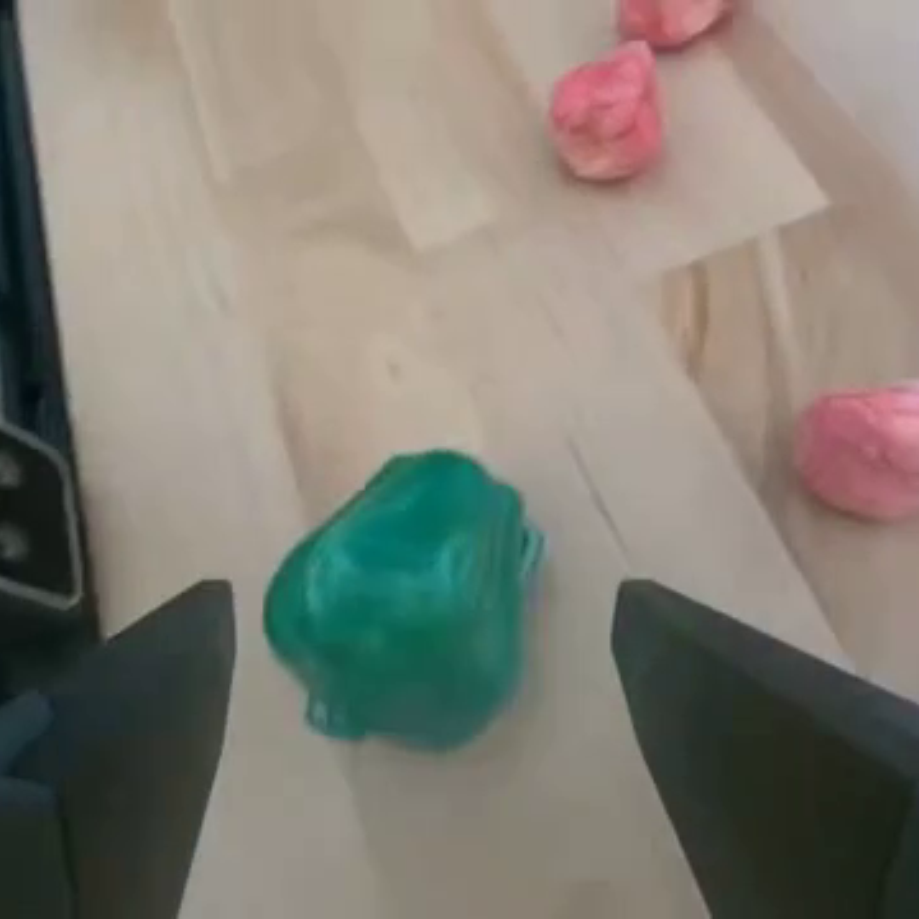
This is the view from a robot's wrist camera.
In the eye-in-hand camera, how far vertically is the pink fruit located at (884, 437) from the gripper's approach line, in inches? Return JSON. Count down as positive.
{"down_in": -0.3}
Tell me the sideways offset of the pink fruit located at (884, 437) relative to the end effector. Report lengths in inches. Return JSON. Positive means right.
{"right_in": 3.3}
The pink fruit located at (884, 437) — how far ahead of the fingertips along the approach axis, in inches? Return JSON.
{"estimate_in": 1.7}
